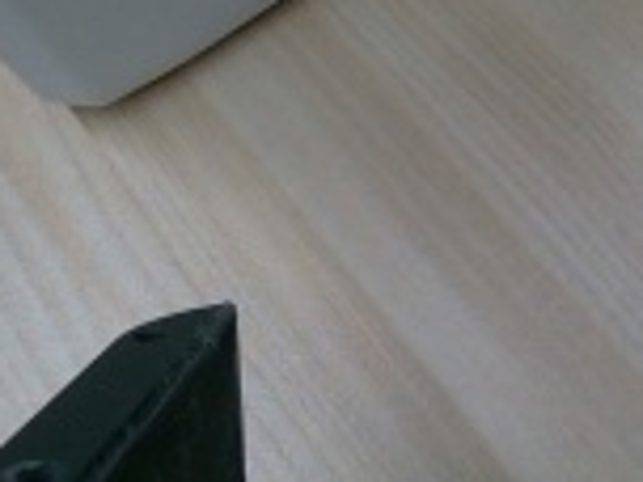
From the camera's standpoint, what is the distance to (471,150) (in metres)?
0.174

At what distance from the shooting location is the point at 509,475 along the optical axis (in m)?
0.148

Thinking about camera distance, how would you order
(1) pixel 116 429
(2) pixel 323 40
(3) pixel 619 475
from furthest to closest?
(2) pixel 323 40 → (3) pixel 619 475 → (1) pixel 116 429

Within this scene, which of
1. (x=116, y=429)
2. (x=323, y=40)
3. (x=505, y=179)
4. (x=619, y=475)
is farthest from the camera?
(x=323, y=40)

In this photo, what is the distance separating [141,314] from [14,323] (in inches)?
0.95

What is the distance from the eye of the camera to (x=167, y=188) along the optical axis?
185 millimetres

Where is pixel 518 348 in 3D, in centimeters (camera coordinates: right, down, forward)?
(3.4, 1.9, 15.6)

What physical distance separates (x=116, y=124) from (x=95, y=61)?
0.021 m

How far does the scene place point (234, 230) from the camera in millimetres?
178

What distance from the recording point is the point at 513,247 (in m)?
0.164

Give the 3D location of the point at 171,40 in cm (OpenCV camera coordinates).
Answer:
(-2.7, -3.7, 18.0)

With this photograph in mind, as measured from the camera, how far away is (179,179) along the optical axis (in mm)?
185

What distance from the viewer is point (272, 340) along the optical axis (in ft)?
0.549

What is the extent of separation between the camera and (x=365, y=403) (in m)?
0.159

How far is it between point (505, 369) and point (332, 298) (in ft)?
0.112

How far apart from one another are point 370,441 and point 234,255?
44mm

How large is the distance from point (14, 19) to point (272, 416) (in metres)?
0.077

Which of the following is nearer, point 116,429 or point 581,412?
point 116,429

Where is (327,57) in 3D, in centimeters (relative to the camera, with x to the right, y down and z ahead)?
(0.2, -3.7, 18.9)

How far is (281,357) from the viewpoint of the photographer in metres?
0.166

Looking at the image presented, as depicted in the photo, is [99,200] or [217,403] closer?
[217,403]

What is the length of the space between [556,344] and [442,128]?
0.158ft

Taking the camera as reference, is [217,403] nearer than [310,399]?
Yes
